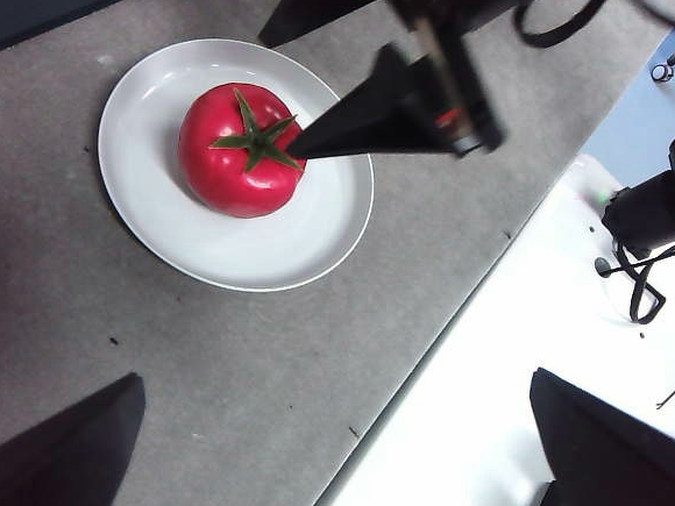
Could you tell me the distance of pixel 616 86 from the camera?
60.0cm

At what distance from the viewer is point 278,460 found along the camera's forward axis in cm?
32.2

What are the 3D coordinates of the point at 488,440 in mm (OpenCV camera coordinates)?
(109, 136, 384)

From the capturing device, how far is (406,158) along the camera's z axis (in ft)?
1.45

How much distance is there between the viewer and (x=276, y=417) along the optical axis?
330 mm

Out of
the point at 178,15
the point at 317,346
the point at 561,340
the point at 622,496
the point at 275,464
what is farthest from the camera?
the point at 561,340

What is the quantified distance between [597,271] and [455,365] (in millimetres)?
188

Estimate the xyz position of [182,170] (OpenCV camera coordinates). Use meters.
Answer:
(-0.096, -0.051, 0.329)

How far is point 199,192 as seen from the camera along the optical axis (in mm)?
327

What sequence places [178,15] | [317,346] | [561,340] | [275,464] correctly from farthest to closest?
[561,340], [178,15], [317,346], [275,464]

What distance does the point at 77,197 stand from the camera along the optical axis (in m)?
0.32

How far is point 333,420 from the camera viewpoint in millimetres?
344

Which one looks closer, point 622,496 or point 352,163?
point 622,496

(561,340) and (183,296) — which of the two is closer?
(183,296)

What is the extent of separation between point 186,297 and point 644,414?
15.54 inches

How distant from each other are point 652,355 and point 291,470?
0.35 meters

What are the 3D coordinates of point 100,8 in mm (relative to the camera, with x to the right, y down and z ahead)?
(-164, -170, 370)

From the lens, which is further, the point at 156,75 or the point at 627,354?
the point at 627,354

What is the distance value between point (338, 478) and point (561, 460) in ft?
0.83

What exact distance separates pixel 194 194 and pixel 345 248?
4.24 inches

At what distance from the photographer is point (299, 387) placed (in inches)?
13.45

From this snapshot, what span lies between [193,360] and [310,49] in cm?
26.7

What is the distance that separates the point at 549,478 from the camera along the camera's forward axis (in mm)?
395
